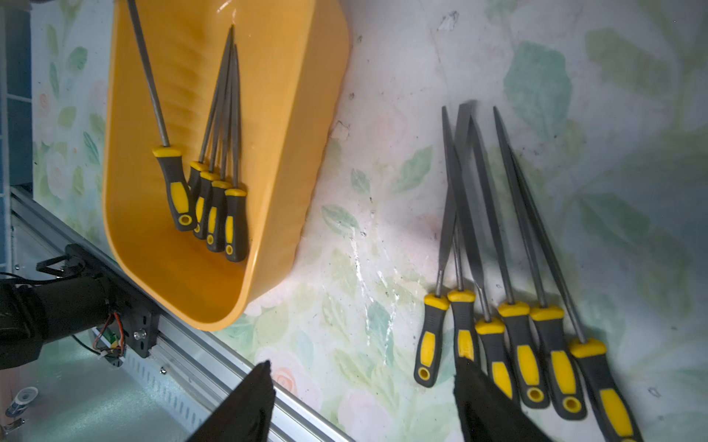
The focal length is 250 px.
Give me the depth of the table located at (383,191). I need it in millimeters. 184 millimeters
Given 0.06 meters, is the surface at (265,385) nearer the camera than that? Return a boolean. false
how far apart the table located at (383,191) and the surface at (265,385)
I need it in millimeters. 134 millimeters
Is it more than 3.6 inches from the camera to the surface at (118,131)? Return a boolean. true
